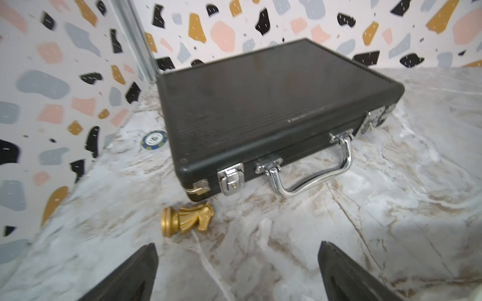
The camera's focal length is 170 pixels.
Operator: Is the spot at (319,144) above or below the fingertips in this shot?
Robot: above
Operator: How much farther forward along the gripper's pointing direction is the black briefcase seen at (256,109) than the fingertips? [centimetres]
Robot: 13.7 centimetres
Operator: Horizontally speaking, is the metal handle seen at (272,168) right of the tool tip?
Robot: yes
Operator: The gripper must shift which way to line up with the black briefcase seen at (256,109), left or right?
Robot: right
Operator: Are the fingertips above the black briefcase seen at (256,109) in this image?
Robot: no
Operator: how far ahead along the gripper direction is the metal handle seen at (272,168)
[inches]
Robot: 3.9 inches
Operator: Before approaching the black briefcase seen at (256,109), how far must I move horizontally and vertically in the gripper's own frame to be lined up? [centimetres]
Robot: 2.2 centimetres right and 4.5 centimetres up
